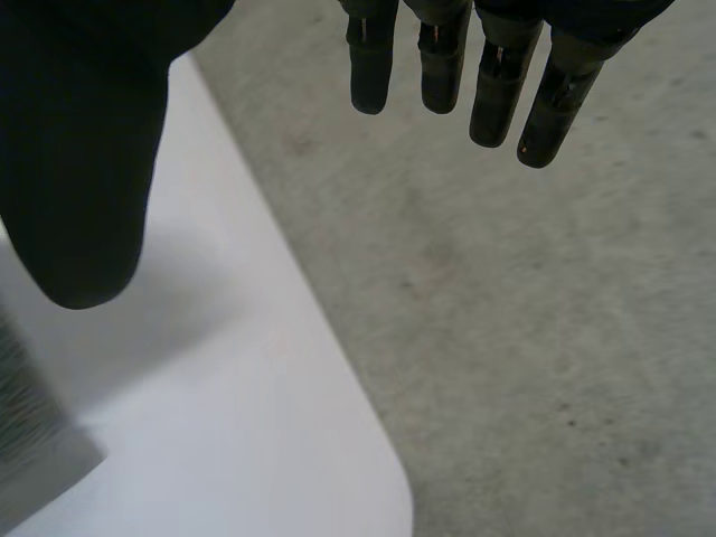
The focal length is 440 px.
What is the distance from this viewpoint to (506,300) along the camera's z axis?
500mm

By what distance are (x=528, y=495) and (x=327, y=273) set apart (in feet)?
1.203

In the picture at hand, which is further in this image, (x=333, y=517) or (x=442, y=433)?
(x=442, y=433)

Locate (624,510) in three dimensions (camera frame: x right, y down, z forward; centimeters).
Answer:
(32.2, 29.3, 51.9)

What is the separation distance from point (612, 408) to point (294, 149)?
472 mm

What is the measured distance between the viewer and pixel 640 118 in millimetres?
448

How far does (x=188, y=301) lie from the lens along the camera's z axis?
33.3 cm

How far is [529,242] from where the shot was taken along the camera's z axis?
0.486 m

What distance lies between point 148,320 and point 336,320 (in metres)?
0.272

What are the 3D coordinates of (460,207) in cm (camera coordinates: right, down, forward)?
(11.8, -6.4, 49.2)

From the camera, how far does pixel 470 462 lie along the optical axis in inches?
21.29

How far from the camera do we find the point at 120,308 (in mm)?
279

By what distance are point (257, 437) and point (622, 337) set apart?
0.405m

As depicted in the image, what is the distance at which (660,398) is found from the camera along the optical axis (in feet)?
1.609

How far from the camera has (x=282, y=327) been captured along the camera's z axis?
0.438 m

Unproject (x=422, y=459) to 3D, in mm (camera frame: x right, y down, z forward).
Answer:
(86, 244, 550)

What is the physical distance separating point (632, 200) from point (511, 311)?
17.1cm

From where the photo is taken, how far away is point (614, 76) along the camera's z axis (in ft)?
1.462

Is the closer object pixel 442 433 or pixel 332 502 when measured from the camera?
pixel 332 502

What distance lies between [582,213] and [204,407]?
16.42 inches
